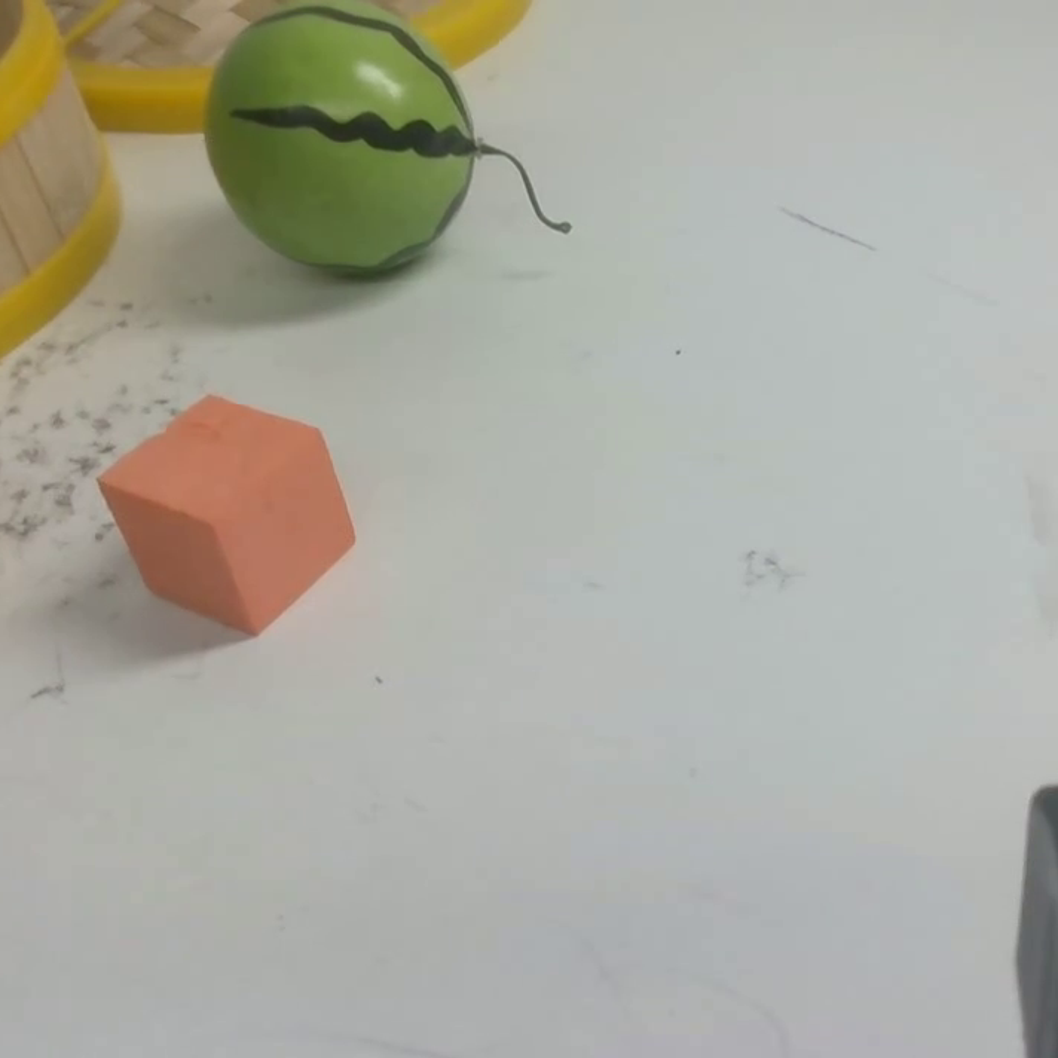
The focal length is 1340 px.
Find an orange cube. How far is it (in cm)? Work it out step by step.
Location: (226, 502)
Opposite edges: (145, 580), (325, 444)
Apparent size = √((325 - 145)² + (580 - 444)²) = 226 px
True size ≈ 5.4 cm
Distance from the camera = focal length · true size / apparent size = 1340 · 5.4 / 226 = 32.0 cm
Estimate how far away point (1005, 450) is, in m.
0.336
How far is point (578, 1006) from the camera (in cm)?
23.8
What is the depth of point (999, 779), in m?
0.265
